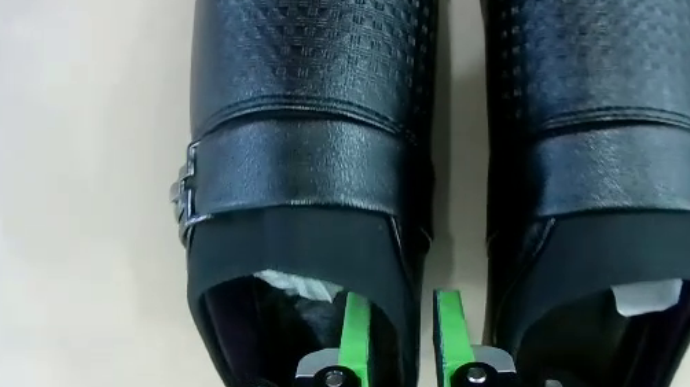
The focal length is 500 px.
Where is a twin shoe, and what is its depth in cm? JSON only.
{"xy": [606, 50], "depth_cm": 12.3}
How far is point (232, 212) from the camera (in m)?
0.121
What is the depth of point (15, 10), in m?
0.185
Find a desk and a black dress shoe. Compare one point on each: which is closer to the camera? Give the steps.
Desk: at (69, 117), depth ≈ 20.5 cm
Black dress shoe: at (311, 50), depth ≈ 12.5 cm
Comparison: 12.5 < 20.5
Answer: black dress shoe
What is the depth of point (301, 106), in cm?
12.2
